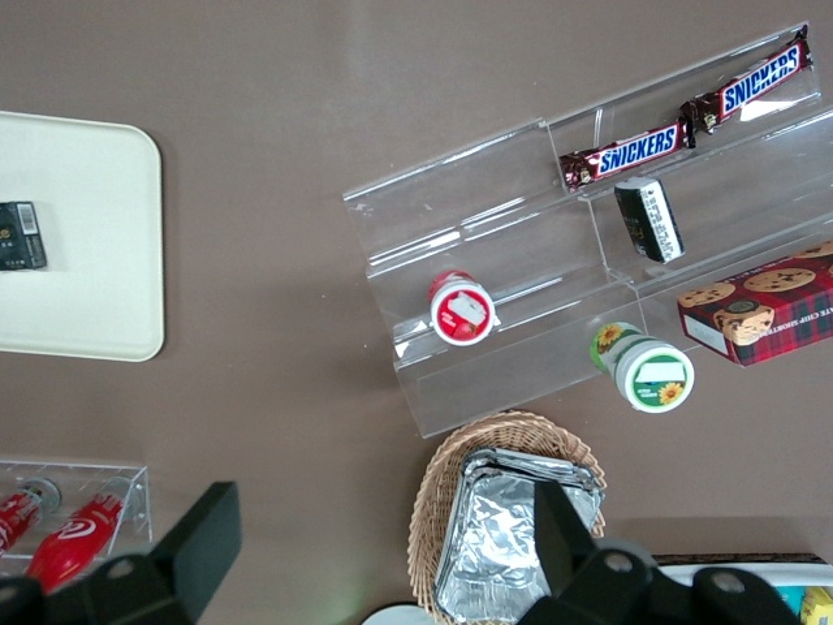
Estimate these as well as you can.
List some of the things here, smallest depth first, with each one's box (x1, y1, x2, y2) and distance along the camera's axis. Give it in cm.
- white green-lidded jar: [591, 322, 695, 414], 36.8 cm
- white red-lidded jar: [428, 270, 496, 346], 40.7 cm
- small black box: [614, 177, 685, 263], 43.3 cm
- chocolate candy bar: [560, 117, 692, 191], 50.0 cm
- silver foil package: [435, 448, 603, 624], 56.3 cm
- clear plastic tray: [345, 26, 833, 436], 57.5 cm
- woven wicker basket: [407, 410, 607, 625], 60.5 cm

